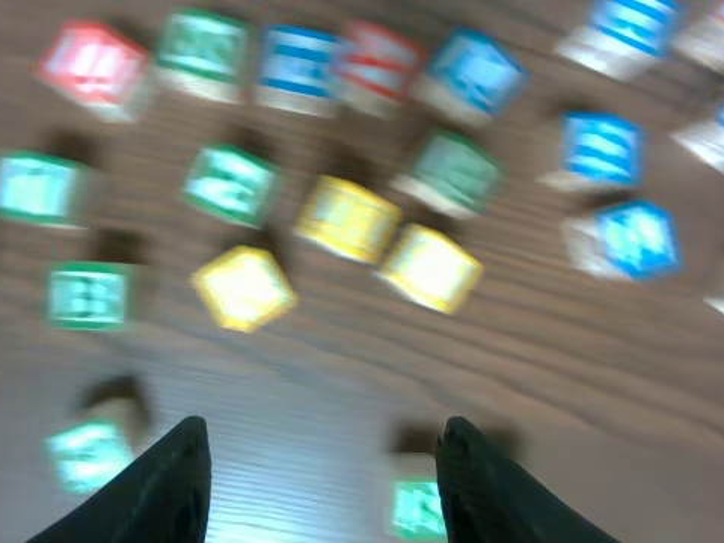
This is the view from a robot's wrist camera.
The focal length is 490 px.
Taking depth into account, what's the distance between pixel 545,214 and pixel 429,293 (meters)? Roughly 0.092 meters in a straight line.
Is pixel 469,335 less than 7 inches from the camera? No
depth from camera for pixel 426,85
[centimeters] It's 25.6 centimeters away.
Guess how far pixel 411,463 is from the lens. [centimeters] Its depth is about 26.0 centimeters.
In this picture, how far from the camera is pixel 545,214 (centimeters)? The camera is 28.2 centimeters from pixel 545,214.
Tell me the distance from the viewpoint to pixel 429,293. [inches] That's 9.4 inches.
